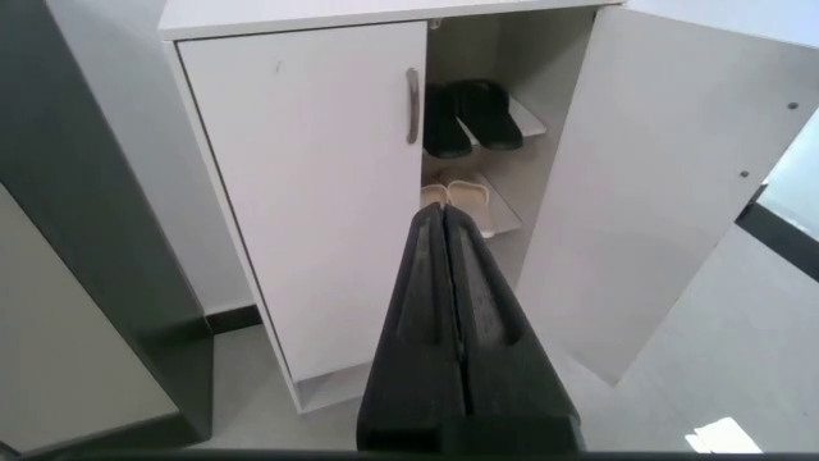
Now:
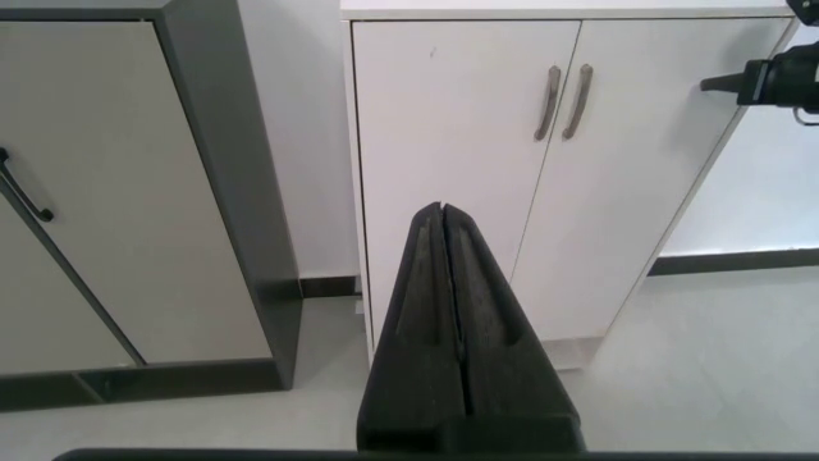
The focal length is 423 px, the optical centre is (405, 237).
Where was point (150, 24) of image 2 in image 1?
out of view
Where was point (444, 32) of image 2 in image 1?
[284, 44]
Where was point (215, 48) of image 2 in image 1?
[29, 81]
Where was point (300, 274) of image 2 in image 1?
[204, 310]
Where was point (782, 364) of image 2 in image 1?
[677, 314]
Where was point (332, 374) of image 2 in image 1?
[254, 412]
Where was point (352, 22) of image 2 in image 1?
[176, 42]
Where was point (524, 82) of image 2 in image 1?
[382, 88]
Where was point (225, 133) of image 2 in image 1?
[62, 178]
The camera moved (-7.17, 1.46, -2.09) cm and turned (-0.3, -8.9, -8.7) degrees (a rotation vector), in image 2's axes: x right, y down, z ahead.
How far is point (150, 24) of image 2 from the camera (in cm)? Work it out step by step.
In image 1: out of view, so can't triangulate
Depth: about 45.1 cm
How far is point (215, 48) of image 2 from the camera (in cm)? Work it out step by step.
In image 1: (29, 81)
Lens distortion: small
Corrected for the turn = (29, 81) rotated by (0.3, 8.9, 8.7) degrees = (156, 51)
Shift in x = 156 - 215 = -59 px
Pixels from centre = 156 - 405 = -249 px
Depth = (focal length * move right - pixels from centre * move ahead) / shift = (423 * (-7.17) - (-249) * (-2.09)) / (-59) = (-3032.91 - 520.41) / (-59) = -3553.32 / (-59) = 60.2 cm
